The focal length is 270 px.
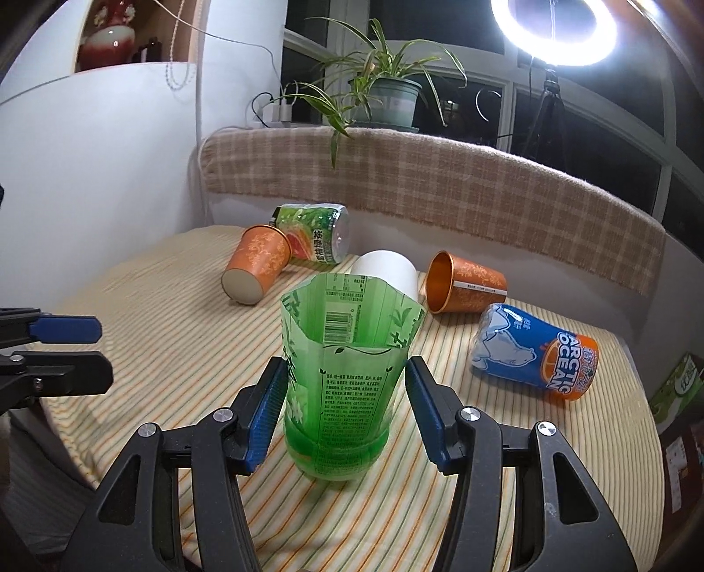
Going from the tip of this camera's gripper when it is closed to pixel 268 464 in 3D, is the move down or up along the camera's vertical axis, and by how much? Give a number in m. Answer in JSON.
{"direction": "down", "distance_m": 0.081}

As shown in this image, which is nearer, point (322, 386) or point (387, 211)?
point (322, 386)

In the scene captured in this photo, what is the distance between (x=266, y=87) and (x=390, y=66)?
0.397m

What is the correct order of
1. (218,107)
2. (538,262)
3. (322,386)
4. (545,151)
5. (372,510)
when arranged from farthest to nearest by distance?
1. (545,151)
2. (218,107)
3. (538,262)
4. (372,510)
5. (322,386)

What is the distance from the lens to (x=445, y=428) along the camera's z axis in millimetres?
70

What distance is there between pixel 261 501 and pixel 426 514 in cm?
10.6

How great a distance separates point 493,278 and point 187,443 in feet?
1.019

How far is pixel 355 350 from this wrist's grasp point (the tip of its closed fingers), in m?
0.045

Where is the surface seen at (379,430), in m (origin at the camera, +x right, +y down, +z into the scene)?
(0.016, 0.068, 0.121)

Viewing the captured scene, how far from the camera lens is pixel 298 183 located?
1.457 feet

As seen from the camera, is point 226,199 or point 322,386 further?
point 226,199

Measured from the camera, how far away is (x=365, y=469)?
0.433ft

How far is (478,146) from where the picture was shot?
0.314 meters

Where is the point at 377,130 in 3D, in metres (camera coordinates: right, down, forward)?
(0.046, -0.243, 0.354)

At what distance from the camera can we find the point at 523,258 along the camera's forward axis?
1.146 ft

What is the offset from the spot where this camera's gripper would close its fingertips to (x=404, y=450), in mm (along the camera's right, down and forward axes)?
(40, 77, 38)

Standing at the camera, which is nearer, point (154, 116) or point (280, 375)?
point (280, 375)

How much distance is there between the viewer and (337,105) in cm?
31.4

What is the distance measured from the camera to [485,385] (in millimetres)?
218

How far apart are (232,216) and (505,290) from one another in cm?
53.6

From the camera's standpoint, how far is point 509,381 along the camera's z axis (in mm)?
220

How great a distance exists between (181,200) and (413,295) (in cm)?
54.9

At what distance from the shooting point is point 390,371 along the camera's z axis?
3.85 inches

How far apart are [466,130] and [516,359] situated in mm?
1068

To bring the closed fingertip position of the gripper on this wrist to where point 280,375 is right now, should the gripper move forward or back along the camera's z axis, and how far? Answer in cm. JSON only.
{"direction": "back", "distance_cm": 2.4}

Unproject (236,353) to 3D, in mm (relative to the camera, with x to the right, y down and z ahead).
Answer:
(-104, 58, 236)

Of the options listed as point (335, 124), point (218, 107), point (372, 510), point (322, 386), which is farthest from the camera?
point (218, 107)
